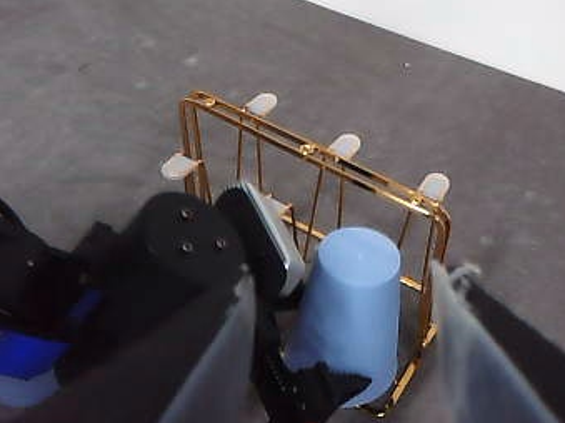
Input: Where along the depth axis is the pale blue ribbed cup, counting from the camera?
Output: 48.2 cm
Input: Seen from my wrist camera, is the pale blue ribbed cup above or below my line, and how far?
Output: 20.1 cm down
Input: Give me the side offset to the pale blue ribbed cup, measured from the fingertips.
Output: 0.4 cm left
